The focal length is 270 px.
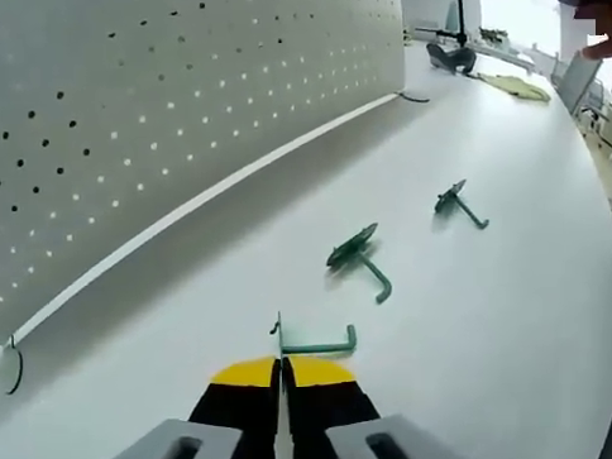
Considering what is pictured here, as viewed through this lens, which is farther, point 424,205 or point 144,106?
point 424,205

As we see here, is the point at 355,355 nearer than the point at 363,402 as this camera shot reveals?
No

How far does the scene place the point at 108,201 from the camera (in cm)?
17.3

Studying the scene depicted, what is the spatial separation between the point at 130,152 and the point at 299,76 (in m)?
0.190

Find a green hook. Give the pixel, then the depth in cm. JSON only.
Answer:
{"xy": [319, 349], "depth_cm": 13.6}

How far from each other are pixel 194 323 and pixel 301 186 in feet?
0.499

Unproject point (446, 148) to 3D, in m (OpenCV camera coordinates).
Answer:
(0.172, -0.096, 0.280)

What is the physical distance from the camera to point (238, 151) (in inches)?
9.87

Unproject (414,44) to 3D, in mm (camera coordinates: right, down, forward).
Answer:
(635, -1019, 1146)

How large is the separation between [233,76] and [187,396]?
24.9cm

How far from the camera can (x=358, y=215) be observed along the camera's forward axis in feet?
0.694

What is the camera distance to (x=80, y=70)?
0.360 ft

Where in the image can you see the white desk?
(500,326)

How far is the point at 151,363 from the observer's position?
13.2cm

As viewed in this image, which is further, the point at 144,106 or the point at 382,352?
the point at 144,106

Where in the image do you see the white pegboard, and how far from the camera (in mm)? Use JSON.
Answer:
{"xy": [144, 86], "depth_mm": 155}

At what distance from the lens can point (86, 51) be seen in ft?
0.345

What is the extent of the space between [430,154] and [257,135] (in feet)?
0.627

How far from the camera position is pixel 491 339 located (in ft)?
0.407

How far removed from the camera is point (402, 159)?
26.6 cm
